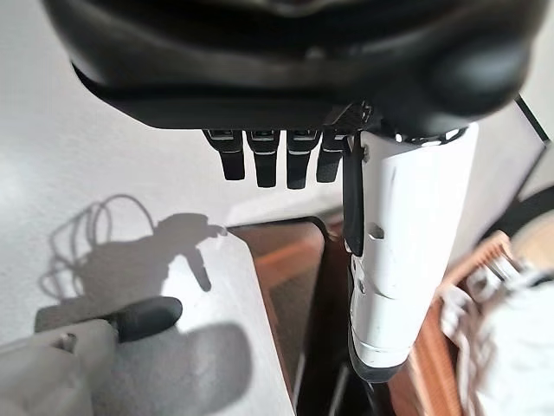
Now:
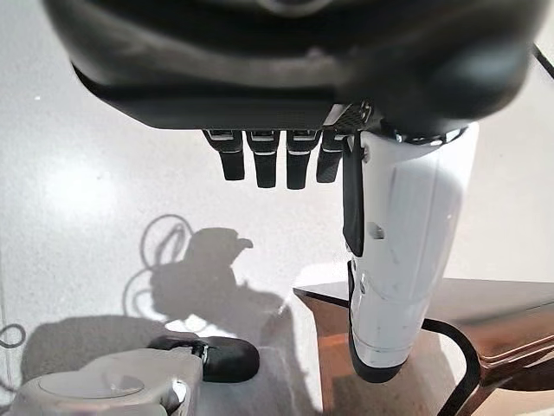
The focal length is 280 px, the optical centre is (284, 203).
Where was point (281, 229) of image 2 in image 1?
[197, 173]
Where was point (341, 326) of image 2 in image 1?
[267, 242]
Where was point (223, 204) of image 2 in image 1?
[131, 162]
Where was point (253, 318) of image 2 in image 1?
[189, 256]
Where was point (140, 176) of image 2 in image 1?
[28, 150]
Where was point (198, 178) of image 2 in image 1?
[95, 140]
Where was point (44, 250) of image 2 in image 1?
out of view
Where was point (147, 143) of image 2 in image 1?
[23, 113]
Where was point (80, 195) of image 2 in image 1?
out of view
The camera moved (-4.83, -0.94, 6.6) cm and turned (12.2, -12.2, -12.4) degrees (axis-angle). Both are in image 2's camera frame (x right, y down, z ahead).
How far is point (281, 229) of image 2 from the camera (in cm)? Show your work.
In image 1: (197, 173)
Lens distortion: small
Without the rotation = (197, 173) rotated by (-12.2, 12.2, 12.4) degrees = (261, 222)
Shift in x = 261 - 281 = -20 px
Pixels from centre = 261 - 284 = -23 px
Depth = (focal length · move right - pixels from centre · move ahead) / shift = (280 · (-4.83) - (-23) · 6.6) / (-20) = (-1352.4 - (-151.8)) / (-20) = -1200.6 / (-20) = 60.0 cm
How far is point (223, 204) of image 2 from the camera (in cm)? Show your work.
In image 1: (131, 162)
Lens distortion: small
Without the rotation = (131, 162) rotated by (-12.2, 12.2, 12.4) degrees = (208, 200)
Shift in x = 208 - 223 = -15 px
Pixels from centre = 208 - 284 = -76 px
Depth = (focal length · move right - pixels from centre · move ahead) / shift = (280 · (-4.83) - (-76) · 6.6) / (-15) = (-1352.4 - (-501.6)) / (-15) = -850.8 / (-15) = 56.7 cm
